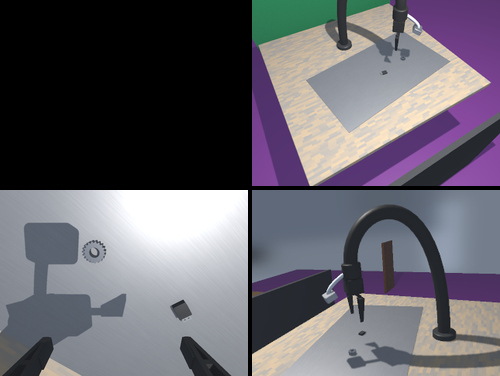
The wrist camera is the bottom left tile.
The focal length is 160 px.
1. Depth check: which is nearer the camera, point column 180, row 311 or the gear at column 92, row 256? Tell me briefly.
The gear at column 92, row 256.
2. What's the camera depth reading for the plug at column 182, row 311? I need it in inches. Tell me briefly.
Maybe 9.3 inches.
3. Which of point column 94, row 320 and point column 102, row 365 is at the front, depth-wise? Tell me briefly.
Point column 94, row 320, by the look of it.
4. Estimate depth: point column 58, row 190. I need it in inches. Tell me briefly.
The depth is 7.0 inches.
